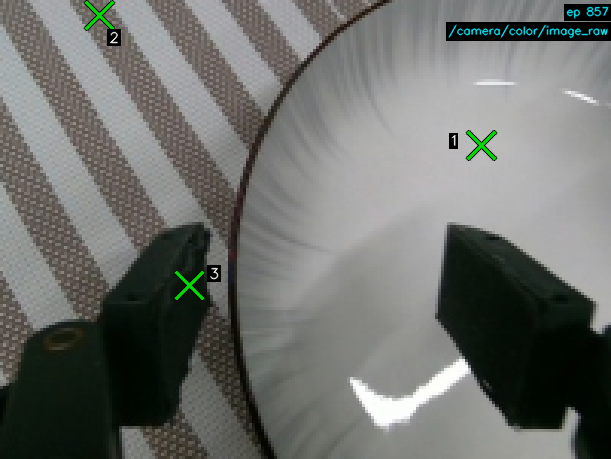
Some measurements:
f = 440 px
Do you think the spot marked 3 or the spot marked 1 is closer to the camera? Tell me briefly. The spot marked 3.
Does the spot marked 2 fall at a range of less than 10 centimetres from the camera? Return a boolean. false
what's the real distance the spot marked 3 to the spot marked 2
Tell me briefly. Straight line: 11.4 centimetres.
